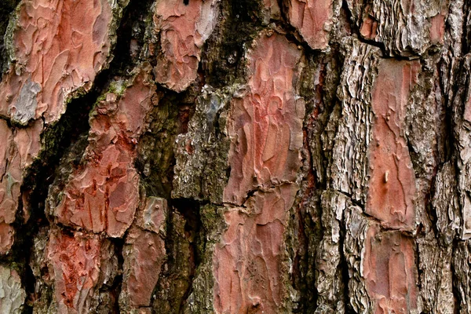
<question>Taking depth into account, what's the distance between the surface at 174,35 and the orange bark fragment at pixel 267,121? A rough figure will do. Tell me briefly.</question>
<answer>roughly 10 cm</answer>
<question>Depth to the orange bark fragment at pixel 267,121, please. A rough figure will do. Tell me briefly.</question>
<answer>Close to 58 cm.</answer>
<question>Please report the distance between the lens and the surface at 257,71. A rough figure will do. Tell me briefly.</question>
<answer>It's roughly 58 cm from the lens.</answer>
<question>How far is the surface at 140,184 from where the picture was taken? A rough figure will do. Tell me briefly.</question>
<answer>About 59 cm.</answer>
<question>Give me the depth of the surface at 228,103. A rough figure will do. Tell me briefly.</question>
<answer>It's about 58 cm away.</answer>
